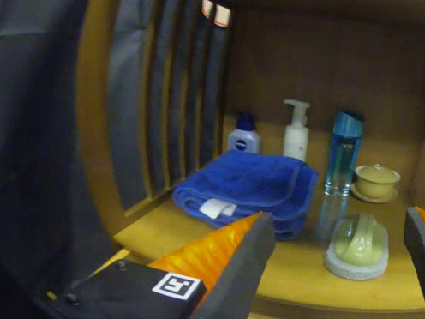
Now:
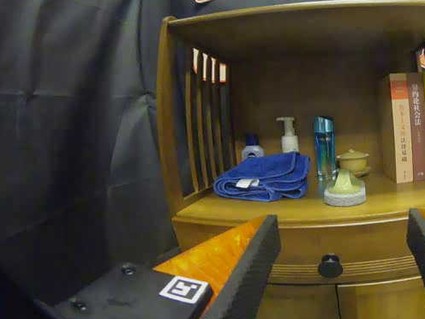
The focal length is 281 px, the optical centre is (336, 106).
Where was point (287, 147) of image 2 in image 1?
[291, 144]
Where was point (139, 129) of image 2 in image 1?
[125, 69]
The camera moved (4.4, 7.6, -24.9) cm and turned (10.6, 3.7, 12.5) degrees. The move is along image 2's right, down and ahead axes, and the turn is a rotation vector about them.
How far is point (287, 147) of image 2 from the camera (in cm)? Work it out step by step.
In image 1: (291, 144)
Lens distortion: too large to triangulate
Depth ≈ 75.1 cm
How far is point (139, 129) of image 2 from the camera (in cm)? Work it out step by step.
In image 1: (125, 69)
Lens distortion: too large to triangulate
Depth ≈ 97.3 cm
